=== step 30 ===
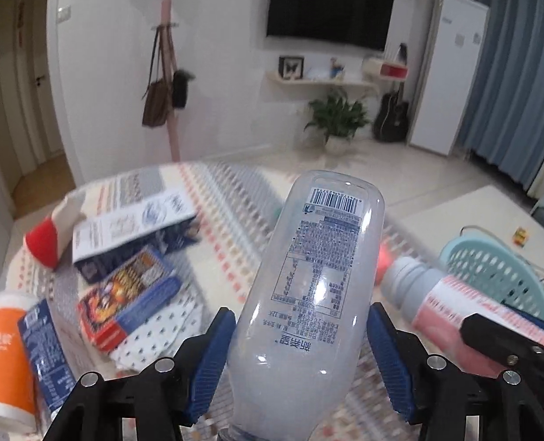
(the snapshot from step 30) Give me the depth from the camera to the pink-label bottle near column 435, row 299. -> 0.138 m
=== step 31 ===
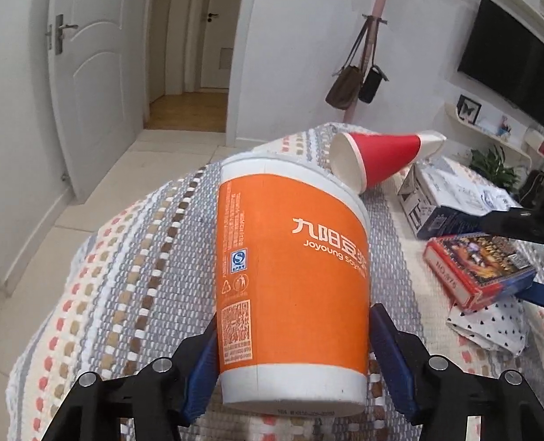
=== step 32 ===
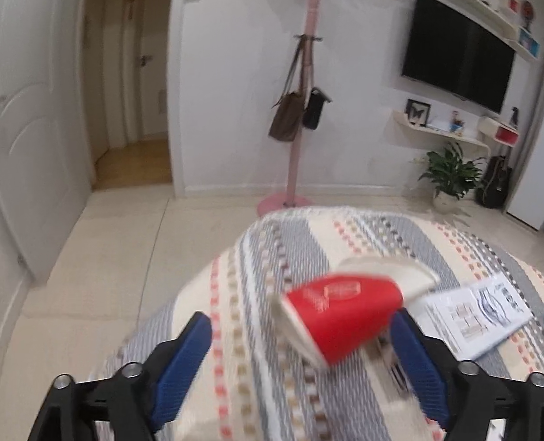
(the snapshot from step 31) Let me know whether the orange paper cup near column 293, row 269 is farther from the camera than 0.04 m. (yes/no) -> Yes
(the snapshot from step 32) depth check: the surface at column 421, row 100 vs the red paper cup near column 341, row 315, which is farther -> The surface at column 421, row 100
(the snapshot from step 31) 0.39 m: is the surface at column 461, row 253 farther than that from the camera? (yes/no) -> No
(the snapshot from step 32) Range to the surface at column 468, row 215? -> 1.799 m
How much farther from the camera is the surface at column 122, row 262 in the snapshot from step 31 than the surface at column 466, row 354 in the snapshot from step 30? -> 0.048 m
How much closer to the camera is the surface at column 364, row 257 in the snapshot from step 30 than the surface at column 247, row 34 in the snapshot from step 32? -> 1.092 m
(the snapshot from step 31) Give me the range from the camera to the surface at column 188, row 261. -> 0.164 m
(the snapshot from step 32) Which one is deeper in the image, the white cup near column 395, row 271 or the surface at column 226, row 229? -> The surface at column 226, row 229
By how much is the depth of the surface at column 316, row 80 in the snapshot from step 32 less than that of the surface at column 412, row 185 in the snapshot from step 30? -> 0.420 m
